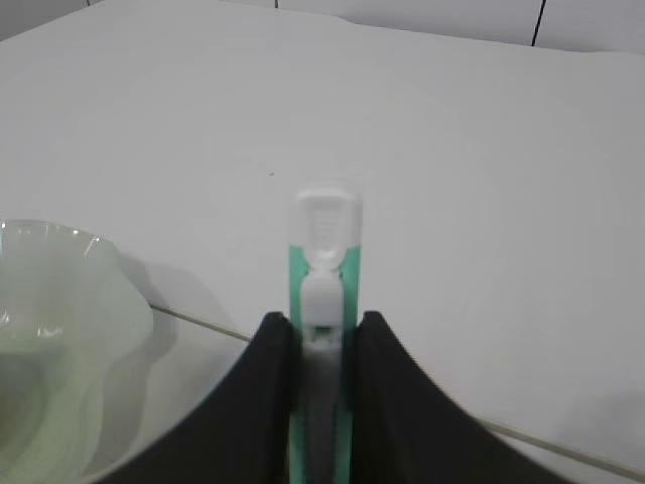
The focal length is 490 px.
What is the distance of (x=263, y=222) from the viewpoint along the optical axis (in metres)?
0.394

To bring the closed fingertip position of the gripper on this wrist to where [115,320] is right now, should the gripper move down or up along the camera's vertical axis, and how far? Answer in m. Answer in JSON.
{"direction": "down", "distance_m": 0.028}

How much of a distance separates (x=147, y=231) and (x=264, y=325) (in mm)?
307

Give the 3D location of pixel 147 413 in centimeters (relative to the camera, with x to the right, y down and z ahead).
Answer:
(-9.6, 10.3, 27.0)

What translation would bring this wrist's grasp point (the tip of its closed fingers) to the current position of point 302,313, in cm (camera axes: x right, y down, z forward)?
(-0.3, -0.6, -1.5)

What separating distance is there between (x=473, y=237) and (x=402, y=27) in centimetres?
47.6

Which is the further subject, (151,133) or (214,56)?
(214,56)

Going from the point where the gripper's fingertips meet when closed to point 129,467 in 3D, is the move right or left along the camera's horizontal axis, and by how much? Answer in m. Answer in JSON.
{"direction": "left", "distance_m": 0.023}

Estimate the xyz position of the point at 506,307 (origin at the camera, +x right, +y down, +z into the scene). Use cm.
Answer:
(11.8, 5.4, 32.2)

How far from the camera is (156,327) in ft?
1.038

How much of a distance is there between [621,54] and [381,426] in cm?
71.3

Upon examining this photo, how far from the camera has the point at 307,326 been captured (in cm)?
10.7

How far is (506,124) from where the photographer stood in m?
0.507

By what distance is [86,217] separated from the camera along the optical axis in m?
0.404

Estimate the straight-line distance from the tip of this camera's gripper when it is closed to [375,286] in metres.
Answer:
0.221

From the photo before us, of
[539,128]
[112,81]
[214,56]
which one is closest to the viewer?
[539,128]

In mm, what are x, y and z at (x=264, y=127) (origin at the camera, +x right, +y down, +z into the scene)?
(-62, -99, 512)

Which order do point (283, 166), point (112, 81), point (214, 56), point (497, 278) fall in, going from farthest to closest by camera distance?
point (214, 56) > point (112, 81) > point (283, 166) > point (497, 278)

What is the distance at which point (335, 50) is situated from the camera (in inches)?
26.20

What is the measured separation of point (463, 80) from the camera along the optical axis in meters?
0.588

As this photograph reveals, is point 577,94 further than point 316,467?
Yes

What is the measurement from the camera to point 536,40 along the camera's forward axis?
2.246ft

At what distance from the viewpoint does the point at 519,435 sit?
25.7 centimetres

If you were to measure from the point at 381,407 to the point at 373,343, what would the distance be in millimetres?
19

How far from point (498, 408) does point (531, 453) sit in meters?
0.026

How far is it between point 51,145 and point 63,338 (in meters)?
0.263

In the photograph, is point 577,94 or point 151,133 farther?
point 577,94
